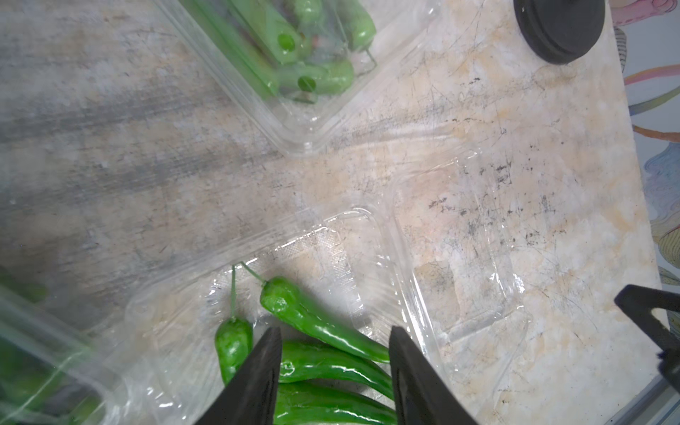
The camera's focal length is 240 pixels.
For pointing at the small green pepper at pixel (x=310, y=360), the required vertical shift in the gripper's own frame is down.
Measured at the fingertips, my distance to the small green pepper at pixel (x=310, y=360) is 0.07 meters.
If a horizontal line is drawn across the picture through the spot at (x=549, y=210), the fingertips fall below it.
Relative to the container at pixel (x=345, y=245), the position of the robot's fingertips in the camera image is lower.
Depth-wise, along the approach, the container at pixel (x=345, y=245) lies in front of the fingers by 0.09 meters.
